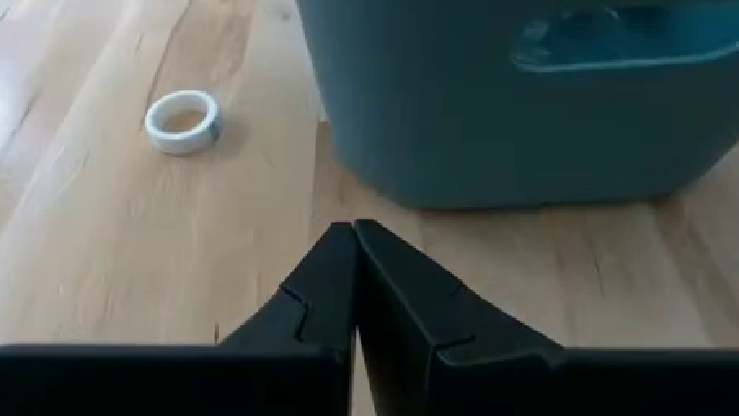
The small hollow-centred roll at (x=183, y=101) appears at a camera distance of 27.0 cm.
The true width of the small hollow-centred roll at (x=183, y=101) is 3.6 cm.
